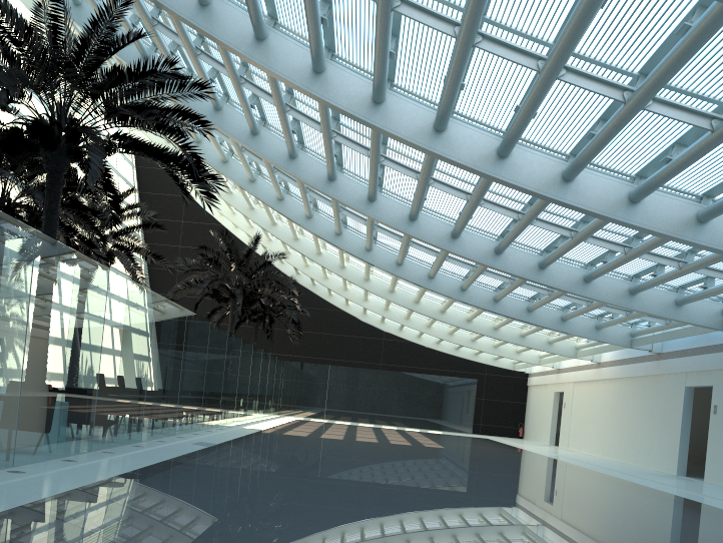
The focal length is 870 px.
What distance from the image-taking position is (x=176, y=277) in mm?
43622

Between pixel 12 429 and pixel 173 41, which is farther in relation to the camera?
pixel 173 41

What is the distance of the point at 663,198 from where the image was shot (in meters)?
12.6

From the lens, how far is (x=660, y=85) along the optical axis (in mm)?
8965

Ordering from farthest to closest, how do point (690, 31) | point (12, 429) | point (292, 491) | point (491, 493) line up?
point (491, 493), point (292, 491), point (12, 429), point (690, 31)

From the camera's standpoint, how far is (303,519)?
792 cm

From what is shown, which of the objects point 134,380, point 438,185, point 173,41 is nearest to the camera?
point 134,380

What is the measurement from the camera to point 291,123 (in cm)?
1750

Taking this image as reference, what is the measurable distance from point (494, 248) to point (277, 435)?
27.1 feet

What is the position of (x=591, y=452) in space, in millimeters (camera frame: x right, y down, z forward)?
(7955, 6258, 30208)

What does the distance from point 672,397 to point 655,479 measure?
411 cm

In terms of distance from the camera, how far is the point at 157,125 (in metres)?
13.1

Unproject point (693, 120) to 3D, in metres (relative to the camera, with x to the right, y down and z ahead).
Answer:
(3.47, -1.55, 9.71)

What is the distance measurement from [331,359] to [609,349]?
1884 centimetres

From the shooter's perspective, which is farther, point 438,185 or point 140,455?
point 438,185

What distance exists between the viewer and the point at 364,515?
8647mm

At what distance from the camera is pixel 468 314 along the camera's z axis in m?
30.6

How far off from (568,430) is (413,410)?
948cm

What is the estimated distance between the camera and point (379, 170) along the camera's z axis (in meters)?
16.6

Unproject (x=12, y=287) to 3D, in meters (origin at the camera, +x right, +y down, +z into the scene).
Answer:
(-3.67, 0.15, 9.04)

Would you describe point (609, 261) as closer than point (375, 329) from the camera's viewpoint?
Yes

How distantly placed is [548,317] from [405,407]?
17912mm

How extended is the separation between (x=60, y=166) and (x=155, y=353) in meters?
3.93
